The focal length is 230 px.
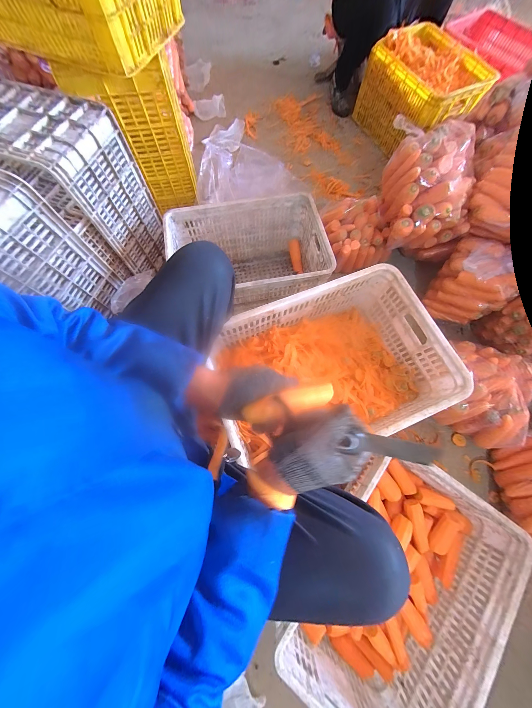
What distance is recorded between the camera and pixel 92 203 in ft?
2.14

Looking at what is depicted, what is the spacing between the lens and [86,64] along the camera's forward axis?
2.002 feet

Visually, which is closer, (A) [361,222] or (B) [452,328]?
(A) [361,222]

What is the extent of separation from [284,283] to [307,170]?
960 millimetres

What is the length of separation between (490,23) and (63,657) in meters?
2.61

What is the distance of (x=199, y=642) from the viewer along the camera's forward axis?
21.3cm

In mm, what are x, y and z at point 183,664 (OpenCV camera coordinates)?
(-75, 282, 206)

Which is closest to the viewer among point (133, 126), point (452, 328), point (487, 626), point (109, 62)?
point (487, 626)

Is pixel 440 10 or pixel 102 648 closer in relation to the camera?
pixel 102 648

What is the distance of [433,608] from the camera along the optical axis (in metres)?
0.58

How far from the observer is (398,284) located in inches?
26.29

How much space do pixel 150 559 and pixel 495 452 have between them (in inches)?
43.78

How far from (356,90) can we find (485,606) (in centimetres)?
218.3

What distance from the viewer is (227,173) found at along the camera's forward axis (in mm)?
1054

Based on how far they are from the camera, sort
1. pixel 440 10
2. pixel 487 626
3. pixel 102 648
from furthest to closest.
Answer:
pixel 440 10 > pixel 487 626 > pixel 102 648

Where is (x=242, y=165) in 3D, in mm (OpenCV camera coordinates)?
(-107, -868, 1048)

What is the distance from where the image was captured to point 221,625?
225mm

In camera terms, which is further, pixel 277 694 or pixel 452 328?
pixel 452 328

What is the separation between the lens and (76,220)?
2.212 feet

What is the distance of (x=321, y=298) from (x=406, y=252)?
2.017 feet

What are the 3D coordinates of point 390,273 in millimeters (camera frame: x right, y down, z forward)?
(366, -238, 672)

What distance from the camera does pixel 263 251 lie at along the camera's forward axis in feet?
3.39

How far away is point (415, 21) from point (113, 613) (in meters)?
2.33
